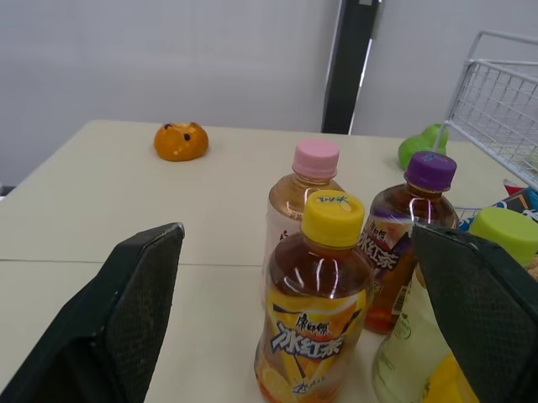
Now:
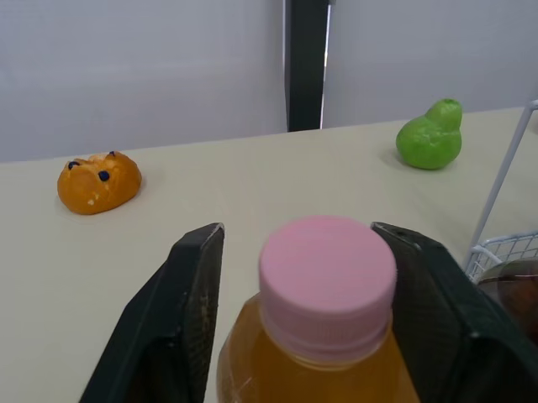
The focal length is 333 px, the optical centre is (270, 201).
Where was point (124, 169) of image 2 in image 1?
[200, 135]
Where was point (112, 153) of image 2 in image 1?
[192, 123]
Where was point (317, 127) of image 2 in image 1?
[346, 133]
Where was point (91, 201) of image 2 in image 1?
[176, 152]
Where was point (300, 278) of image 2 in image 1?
[301, 151]
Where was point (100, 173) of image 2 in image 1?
[185, 134]
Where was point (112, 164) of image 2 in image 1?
[192, 130]
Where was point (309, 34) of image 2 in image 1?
[351, 59]
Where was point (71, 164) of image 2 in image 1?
[166, 125]
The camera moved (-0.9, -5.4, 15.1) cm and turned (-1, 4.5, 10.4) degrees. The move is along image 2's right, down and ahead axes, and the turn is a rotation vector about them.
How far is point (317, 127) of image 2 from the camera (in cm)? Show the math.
Match in image 1: (346, 133)
Lens distortion: small
Without the rotation = (346, 133) rotated by (1, -4.5, -10.4) degrees = (305, 118)
Disparity in x = 305 - 317 = -12 px
Pixels from centre = 305 - 270 = 35 px
Depth = (focal length × move right - pixels from centre × move ahead) / disparity = (333 × (-0.9) - 35 × 15.1) / (-12) = (-299.7 - 528.5) / (-12) = -828.2 / (-12) = 69.0 cm
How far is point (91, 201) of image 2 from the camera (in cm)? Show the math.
Match in image 1: (176, 152)
Lens distortion: small
Without the rotation = (176, 152) rotated by (1, -4.5, -10.4) degrees = (139, 165)
Disparity in x = 139 - 91 = 48 px
Pixels from centre = 139 - 270 = -131 px
Depth = (focal length × move right - pixels from centre × move ahead) / disparity = (333 × (-0.9) - (-131) × 15.1) / 48 = (-299.7 - (-1978.1)) / 48 = 1678.4 / 48 = 35.0 cm
